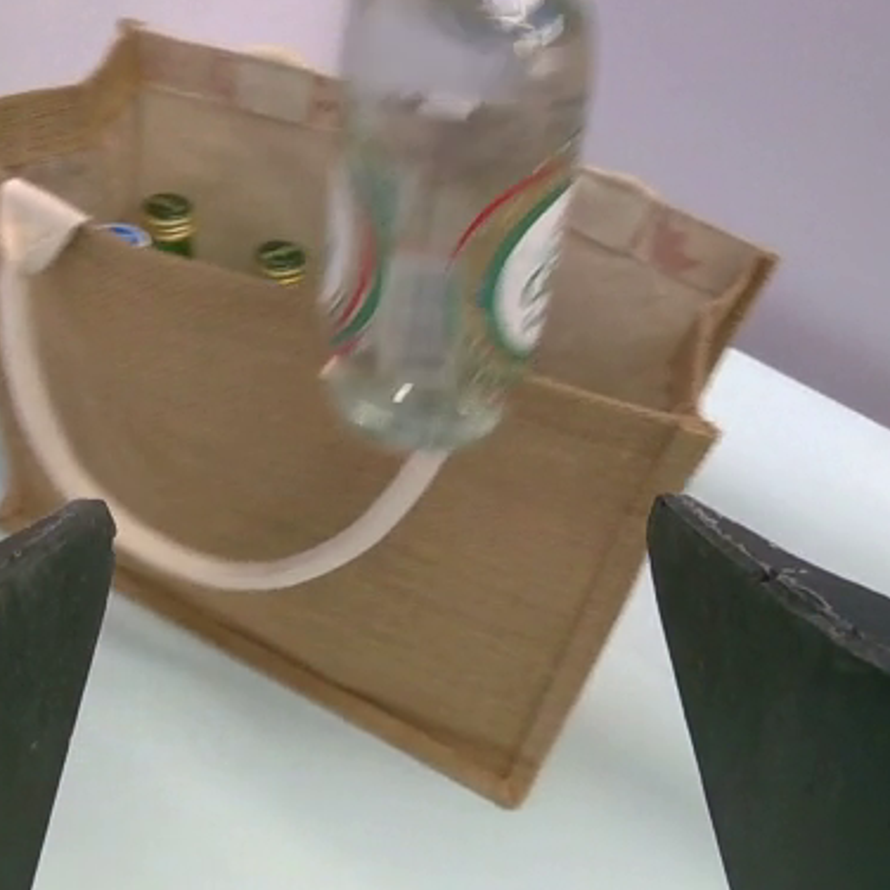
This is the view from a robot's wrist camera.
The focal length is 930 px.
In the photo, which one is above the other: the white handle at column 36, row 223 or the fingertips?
the white handle at column 36, row 223
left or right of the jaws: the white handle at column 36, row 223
left
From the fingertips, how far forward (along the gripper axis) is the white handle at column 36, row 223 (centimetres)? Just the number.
19.1
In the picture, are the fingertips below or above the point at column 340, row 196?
below
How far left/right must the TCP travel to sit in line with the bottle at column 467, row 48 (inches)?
0.8 to the right
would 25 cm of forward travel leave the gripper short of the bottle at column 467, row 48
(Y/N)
N
